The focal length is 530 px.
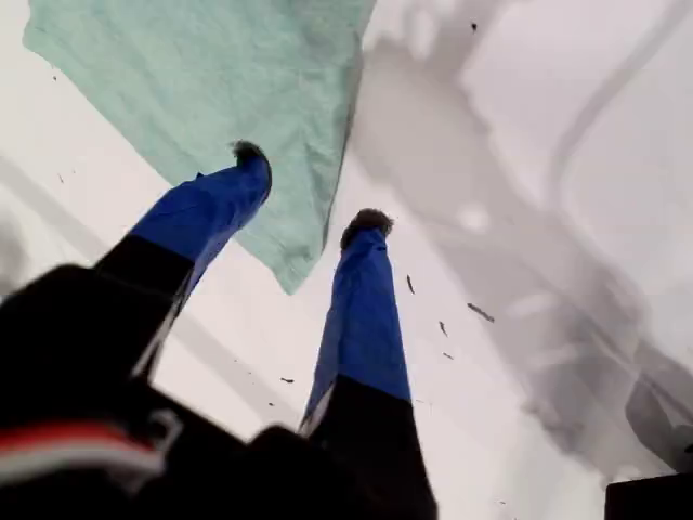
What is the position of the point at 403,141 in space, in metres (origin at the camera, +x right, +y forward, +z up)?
(0.029, 0.260, 0.058)

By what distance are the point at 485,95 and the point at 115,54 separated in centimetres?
23.2

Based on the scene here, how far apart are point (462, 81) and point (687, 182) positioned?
9.9cm

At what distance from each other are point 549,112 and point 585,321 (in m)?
0.10

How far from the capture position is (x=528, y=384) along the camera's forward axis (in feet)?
0.89

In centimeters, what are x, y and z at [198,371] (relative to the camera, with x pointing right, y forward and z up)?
(-11.0, 40.4, -8.4)

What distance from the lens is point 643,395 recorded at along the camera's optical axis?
24.6cm

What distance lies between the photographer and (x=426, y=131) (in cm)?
25.3

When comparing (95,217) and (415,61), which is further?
(95,217)

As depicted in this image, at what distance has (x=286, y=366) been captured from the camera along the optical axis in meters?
0.36

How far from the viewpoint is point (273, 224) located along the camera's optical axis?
12.50 inches

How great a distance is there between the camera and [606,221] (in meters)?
0.23

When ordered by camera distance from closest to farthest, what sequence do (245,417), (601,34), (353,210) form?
(601,34) < (353,210) < (245,417)

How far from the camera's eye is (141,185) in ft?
1.20

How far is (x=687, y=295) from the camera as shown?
0.22 m

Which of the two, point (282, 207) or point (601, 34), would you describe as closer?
point (601, 34)

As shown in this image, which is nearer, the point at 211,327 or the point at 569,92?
the point at 569,92

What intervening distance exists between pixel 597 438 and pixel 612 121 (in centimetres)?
15.3

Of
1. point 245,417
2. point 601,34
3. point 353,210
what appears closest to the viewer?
point 601,34

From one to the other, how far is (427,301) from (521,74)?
12.1 centimetres

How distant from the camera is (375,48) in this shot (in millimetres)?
251

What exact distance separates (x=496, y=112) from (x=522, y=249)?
2.53 inches

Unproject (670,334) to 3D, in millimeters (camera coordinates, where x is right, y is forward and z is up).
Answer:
(141, 231, -32)
